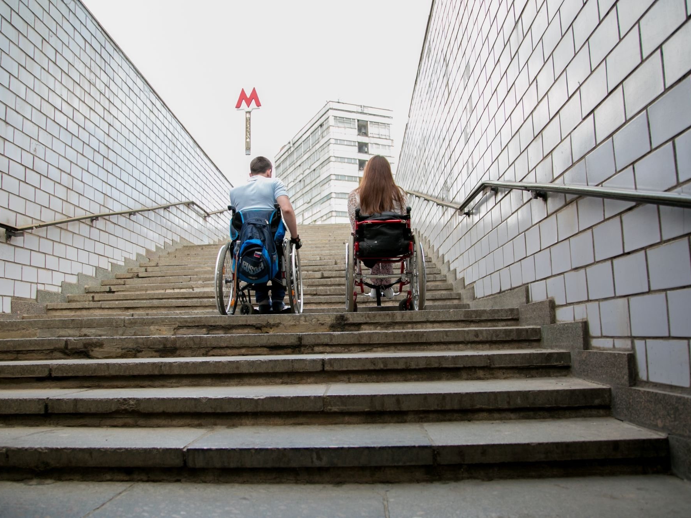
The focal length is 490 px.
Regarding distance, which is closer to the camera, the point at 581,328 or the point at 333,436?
the point at 333,436

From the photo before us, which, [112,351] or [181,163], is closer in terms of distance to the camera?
[112,351]

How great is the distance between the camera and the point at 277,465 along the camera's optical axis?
1.69 metres

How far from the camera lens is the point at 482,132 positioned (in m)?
3.92

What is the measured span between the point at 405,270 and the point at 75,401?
284 cm

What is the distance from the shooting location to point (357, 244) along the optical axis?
12.2 ft

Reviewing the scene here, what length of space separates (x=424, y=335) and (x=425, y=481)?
110cm

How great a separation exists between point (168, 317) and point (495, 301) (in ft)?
7.39

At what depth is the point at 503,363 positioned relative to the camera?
2367 mm

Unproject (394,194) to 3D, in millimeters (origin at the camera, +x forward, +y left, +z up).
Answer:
(3782, -380, 501)

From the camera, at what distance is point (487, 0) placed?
143 inches

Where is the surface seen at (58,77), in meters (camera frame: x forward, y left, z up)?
(5.29, 3.16, 2.00)

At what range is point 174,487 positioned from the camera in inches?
65.1

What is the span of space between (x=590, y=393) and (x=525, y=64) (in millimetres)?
1957

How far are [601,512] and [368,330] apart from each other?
1736 millimetres

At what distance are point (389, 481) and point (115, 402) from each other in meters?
1.23

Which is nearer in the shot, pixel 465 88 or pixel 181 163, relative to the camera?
pixel 465 88

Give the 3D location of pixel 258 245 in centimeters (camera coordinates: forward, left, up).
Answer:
(341, 61, 10)

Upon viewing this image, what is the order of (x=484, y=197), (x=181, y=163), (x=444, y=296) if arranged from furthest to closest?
(x=181, y=163) → (x=444, y=296) → (x=484, y=197)

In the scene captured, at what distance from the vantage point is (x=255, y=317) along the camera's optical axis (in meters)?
3.01

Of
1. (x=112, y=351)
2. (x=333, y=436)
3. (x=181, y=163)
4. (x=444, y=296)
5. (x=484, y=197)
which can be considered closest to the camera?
(x=333, y=436)

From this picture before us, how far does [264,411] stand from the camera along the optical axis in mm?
2023

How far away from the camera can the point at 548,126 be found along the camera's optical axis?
2651mm
